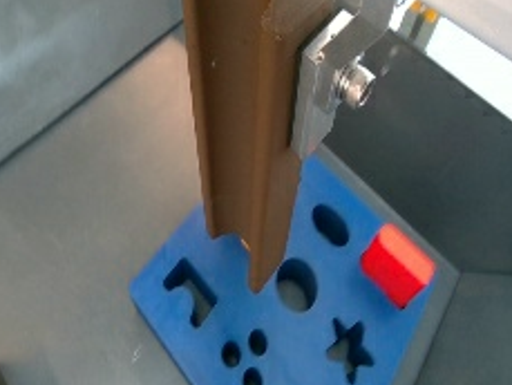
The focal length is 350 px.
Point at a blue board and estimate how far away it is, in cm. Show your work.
Location: (320, 348)
Opposite edges: (193, 384), (358, 268)
Size in the image = sqrt((358 - 193)**2 + (384 - 268)**2) = 202 px
Real size ~ 18.5 cm
Depth = focal length * real size / size in the image = 350 * 18.5 / 202 = 32.1 cm
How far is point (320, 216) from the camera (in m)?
0.41
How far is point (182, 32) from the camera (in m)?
0.57
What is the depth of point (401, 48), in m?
0.38
